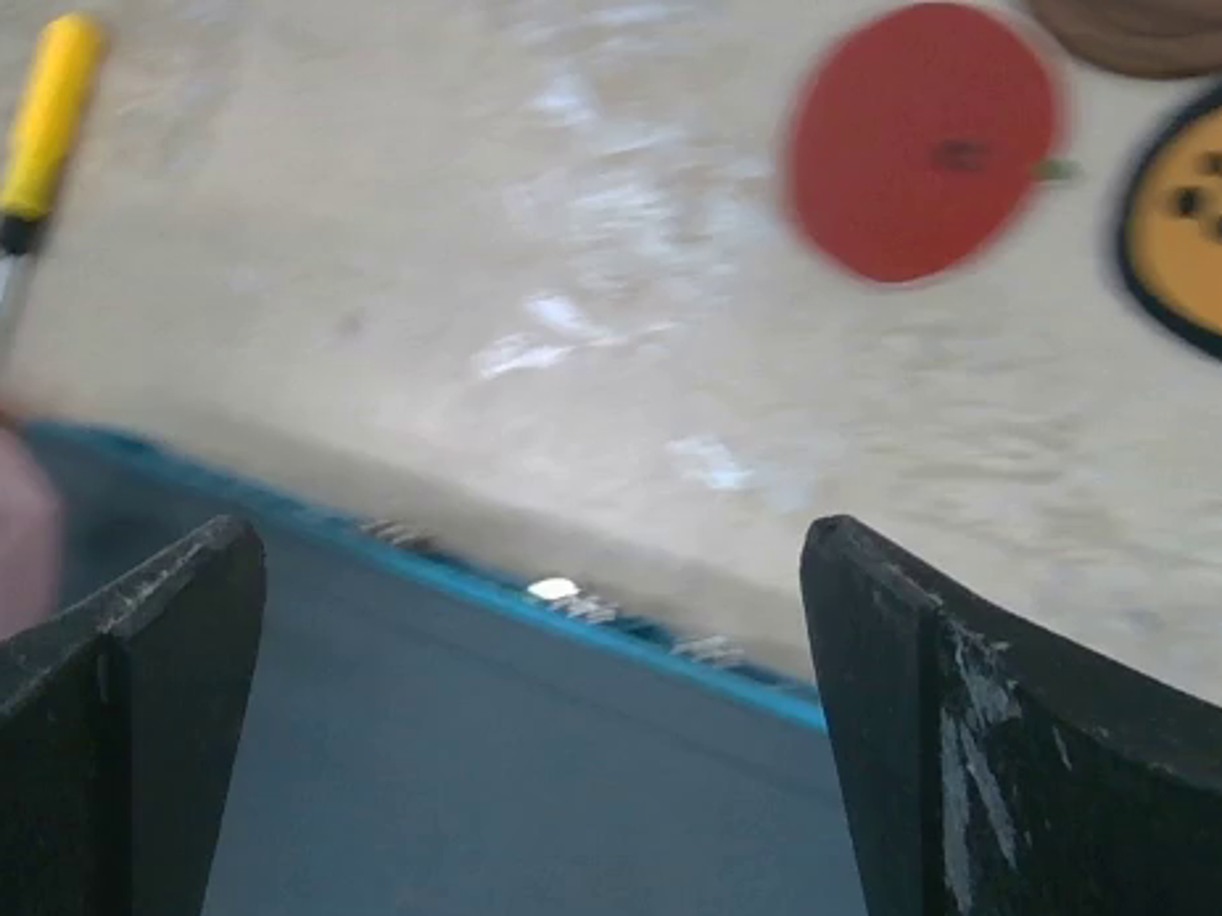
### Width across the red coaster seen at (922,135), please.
8.1 cm

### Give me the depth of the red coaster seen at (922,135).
33.8 cm

